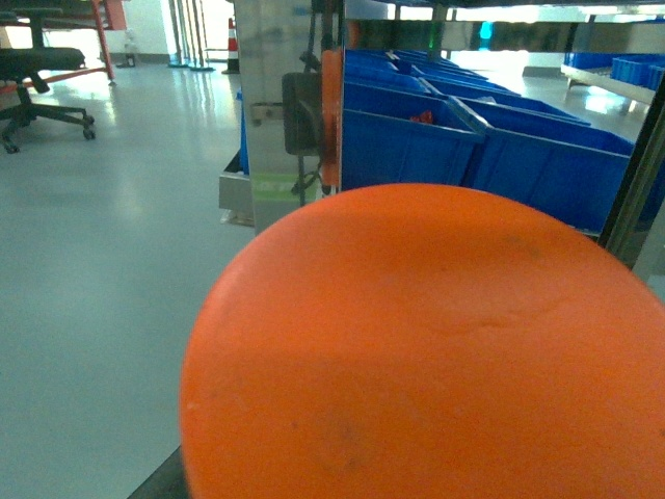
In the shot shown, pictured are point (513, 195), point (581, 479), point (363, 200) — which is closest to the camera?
point (581, 479)

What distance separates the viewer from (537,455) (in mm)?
61

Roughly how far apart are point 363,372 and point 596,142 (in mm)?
1300

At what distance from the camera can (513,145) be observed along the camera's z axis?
816 mm

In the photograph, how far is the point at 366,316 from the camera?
71 millimetres

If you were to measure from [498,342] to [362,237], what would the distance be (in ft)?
0.103

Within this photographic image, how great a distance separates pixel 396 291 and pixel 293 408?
26 mm

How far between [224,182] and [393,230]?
2.522ft

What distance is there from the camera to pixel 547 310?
0.244 feet

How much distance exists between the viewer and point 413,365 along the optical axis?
67mm

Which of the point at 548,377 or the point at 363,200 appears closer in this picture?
the point at 548,377

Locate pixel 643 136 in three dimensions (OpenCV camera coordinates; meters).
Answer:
(0.536, -0.216, 0.729)

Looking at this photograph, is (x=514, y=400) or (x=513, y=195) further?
(x=513, y=195)

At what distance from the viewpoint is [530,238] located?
8.6 cm

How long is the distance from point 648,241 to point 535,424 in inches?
33.81

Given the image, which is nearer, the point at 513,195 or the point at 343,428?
the point at 343,428

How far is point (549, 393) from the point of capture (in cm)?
6.5

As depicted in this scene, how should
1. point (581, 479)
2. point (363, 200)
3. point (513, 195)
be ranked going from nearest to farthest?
1. point (581, 479)
2. point (363, 200)
3. point (513, 195)

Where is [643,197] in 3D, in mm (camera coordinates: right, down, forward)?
(543, -112, 739)

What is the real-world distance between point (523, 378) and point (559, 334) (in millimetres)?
12

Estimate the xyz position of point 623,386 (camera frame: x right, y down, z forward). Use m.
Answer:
(0.045, 0.020, 0.066)

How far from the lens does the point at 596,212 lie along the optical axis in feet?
2.994

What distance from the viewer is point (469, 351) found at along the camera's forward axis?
68 millimetres
